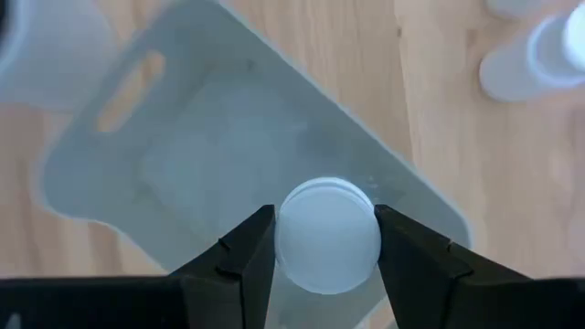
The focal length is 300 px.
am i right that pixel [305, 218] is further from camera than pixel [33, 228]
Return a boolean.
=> False
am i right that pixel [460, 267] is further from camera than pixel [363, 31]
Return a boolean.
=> False
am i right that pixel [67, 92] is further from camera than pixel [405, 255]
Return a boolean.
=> True
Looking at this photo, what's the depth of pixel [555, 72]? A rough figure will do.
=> Close to 0.16 meters.
